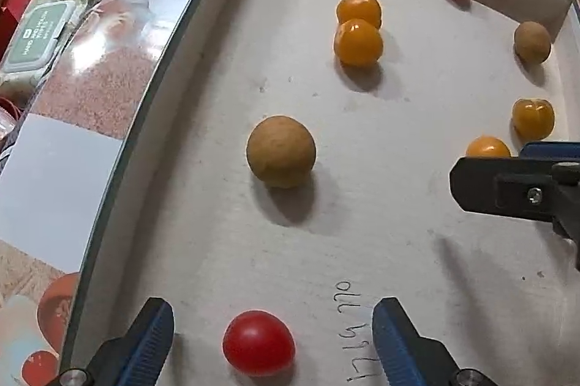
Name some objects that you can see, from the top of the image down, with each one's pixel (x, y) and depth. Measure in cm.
brown round fruit: [532, 40], 15.8 cm
brown round fruit: [357, 43], 14.7 cm
brown round fruit: [533, 119], 14.5 cm
brown round fruit: [281, 152], 12.7 cm
red cherry tomato: [255, 342], 11.4 cm

